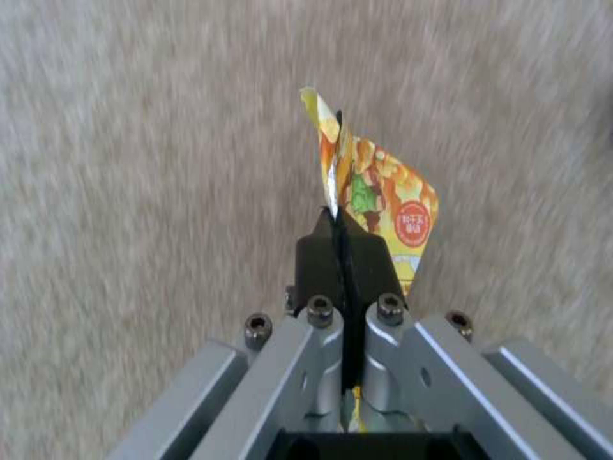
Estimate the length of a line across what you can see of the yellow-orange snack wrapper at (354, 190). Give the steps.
True size ~ 4.1 cm
Opposite edges: (331, 212), (392, 156)
Size in the image = sqrt((392 - 331)**2 + (212 - 156)**2) = 83 px
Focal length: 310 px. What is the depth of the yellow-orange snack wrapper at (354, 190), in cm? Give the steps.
Depth = focal length * true size / size in the image = 310 * 4.1 / 83 = 15.3 cm
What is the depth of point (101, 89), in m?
0.189
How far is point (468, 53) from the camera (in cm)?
17.7
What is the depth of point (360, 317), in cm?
10.3
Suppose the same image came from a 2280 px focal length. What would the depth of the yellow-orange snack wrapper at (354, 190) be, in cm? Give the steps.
Depth = focal length * true size / size in the image = 2280 * 4.1 / 83 = 112.6 cm
